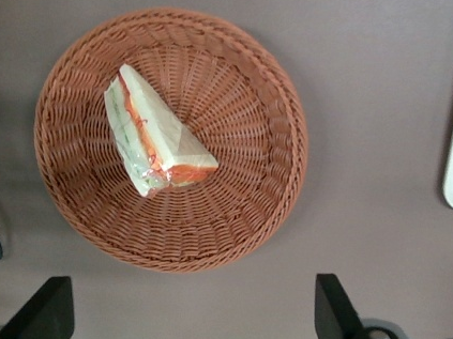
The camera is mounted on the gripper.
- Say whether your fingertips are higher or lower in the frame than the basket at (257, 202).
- lower
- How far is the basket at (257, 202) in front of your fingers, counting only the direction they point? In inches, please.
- 12.5 in
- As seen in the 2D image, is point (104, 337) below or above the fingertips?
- below
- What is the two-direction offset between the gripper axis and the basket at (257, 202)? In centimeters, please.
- right 2.5 cm; down 7.0 cm
